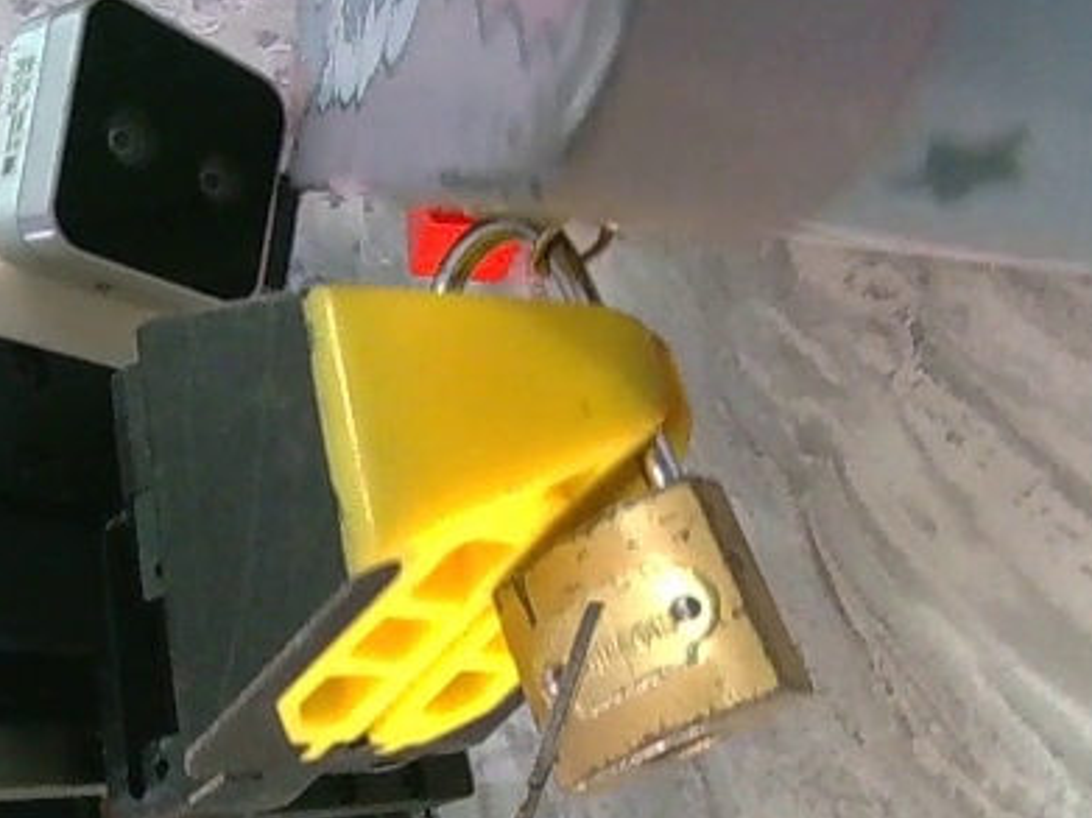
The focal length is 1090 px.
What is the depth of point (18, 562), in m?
0.14
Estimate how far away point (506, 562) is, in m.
0.13
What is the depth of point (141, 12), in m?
0.17
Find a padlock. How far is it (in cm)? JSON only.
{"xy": [696, 646], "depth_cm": 11.2}
